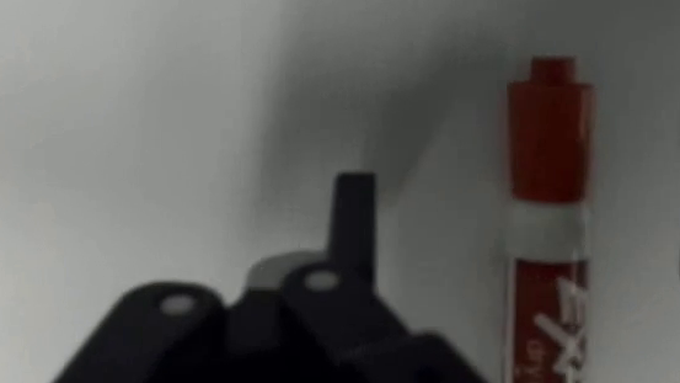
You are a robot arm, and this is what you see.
I want to know how far pixel (63, 27) is from the camera.
A: 16 cm B: 9 cm
Answer:
A: 16 cm
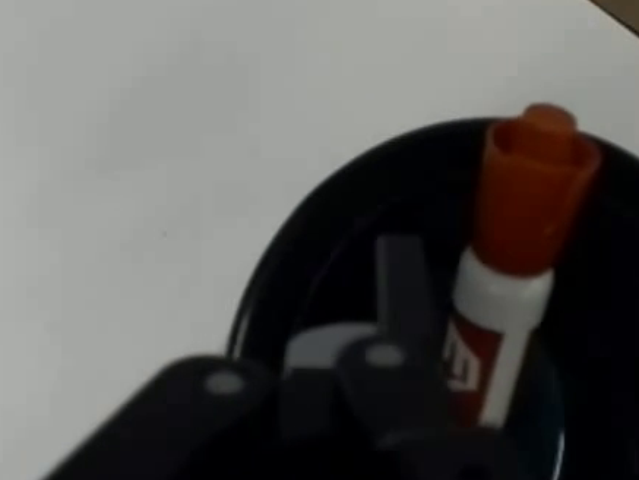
I want to know how far the white barrel at (500, 303) is from the camera.
A: 10 cm B: 19 cm C: 5 cm
Answer:
B: 19 cm
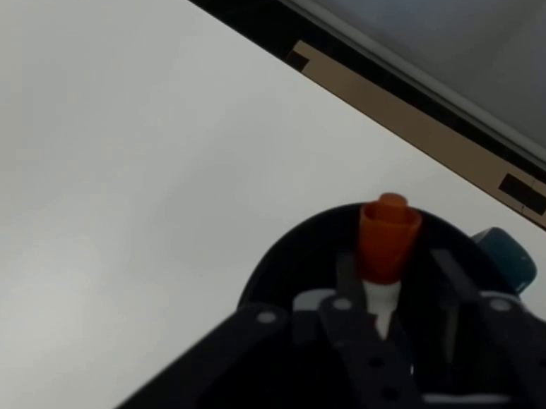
I want to know how far the tan strip at (407, 113) is from the camera.
A: 57 cm B: 255 cm C: 121 cm
Answer:
C: 121 cm
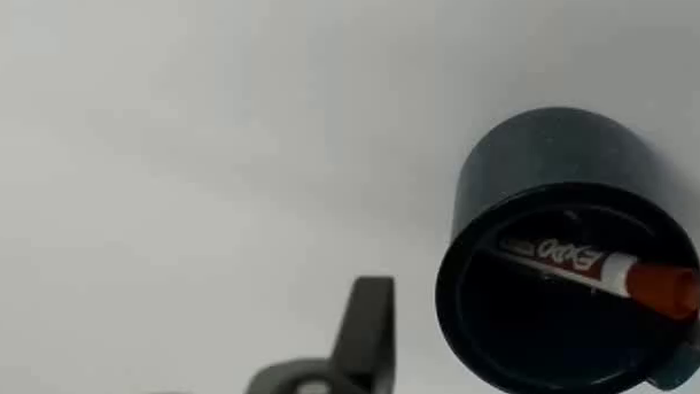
I want to know how far the marker at (597, 265) is from the camera.
A: 7 cm B: 4 cm C: 15 cm D: 32 cm
Answer:
D: 32 cm
